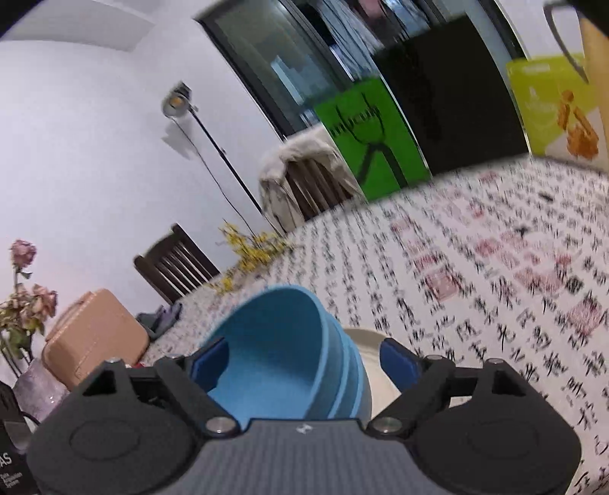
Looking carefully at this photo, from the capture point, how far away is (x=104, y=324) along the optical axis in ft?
2.132

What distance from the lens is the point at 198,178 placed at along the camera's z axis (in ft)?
6.188

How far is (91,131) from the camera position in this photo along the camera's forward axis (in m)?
1.027

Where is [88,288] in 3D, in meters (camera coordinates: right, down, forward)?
(-0.797, 0.050, 0.819)

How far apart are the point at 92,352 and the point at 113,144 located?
1.193 m

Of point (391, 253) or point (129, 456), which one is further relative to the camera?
point (391, 253)

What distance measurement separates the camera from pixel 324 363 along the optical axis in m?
0.136

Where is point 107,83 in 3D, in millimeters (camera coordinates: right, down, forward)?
(-1317, -1271, 1206)

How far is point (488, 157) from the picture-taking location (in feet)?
1.656

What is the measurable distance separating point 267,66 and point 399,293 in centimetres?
219.3

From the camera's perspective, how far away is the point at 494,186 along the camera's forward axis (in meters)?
0.427

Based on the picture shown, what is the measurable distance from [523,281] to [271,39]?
7.745 ft

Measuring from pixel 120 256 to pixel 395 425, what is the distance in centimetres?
125.4

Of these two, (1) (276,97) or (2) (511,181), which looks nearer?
(2) (511,181)

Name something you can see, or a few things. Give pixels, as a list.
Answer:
- cream round plate [375, 366]

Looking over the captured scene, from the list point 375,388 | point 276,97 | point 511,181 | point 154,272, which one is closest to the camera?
point 375,388

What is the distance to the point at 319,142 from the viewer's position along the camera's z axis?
49.82 inches

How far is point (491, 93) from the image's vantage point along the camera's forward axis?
0.402m
